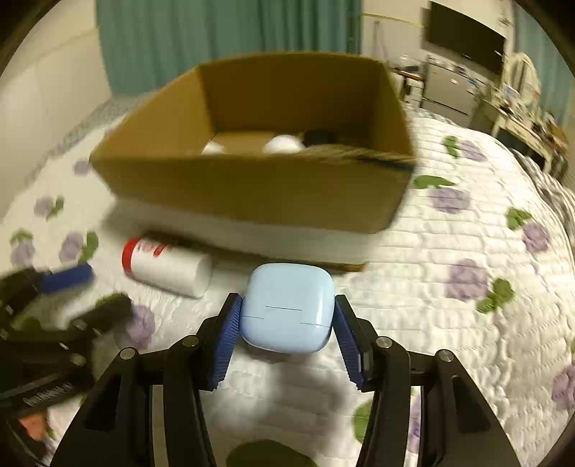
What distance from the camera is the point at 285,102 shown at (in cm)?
22.7

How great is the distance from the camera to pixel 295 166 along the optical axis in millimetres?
82

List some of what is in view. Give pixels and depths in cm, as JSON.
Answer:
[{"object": "box", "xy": [251, 190], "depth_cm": 9.8}, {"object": "light blue rounded case", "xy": [286, 305], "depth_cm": 9.6}]

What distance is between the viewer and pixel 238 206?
0.111 m

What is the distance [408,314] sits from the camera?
0.435 feet

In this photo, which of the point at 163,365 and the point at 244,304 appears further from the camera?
the point at 244,304

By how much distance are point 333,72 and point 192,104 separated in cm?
16.7

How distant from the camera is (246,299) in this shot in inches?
4.01

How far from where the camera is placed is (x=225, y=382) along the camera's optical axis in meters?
0.118

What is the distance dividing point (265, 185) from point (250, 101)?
8.17 inches

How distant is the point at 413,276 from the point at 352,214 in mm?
91

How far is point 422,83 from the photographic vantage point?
1036mm

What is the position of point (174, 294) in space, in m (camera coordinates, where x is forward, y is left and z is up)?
(0.159, 0.091, -0.043)

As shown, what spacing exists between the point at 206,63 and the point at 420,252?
305 millimetres

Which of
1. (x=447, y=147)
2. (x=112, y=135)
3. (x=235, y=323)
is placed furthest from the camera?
(x=447, y=147)

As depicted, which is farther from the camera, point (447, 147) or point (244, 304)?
point (447, 147)

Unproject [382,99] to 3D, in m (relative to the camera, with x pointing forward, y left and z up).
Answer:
(0.154, -0.085, 0.126)

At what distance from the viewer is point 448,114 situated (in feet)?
3.621
